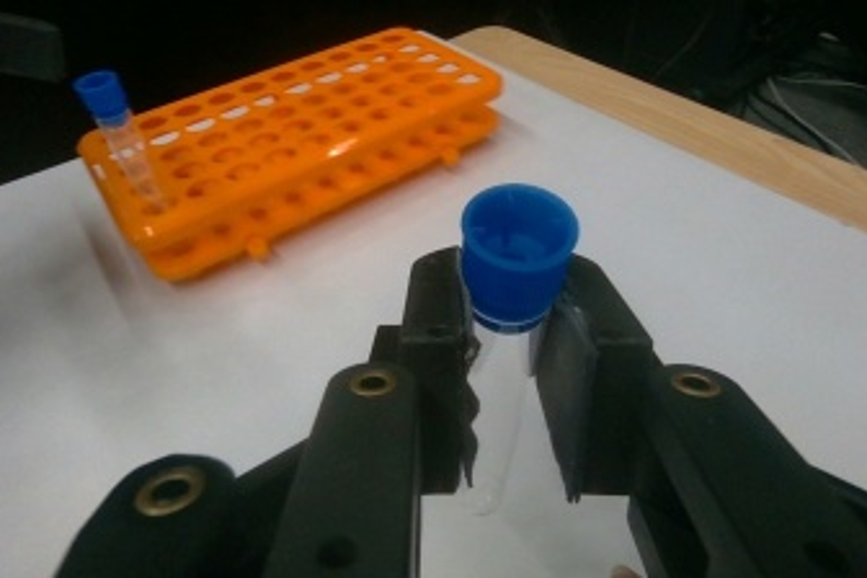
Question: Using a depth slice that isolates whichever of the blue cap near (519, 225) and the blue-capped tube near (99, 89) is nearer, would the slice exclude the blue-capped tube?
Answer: yes

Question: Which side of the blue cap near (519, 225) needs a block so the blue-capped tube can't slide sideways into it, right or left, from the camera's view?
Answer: left

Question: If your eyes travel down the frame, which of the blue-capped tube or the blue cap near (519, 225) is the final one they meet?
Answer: the blue cap

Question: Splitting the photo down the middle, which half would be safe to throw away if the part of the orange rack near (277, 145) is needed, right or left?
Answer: right

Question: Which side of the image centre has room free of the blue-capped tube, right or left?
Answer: right

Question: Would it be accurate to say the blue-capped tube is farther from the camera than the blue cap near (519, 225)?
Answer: yes

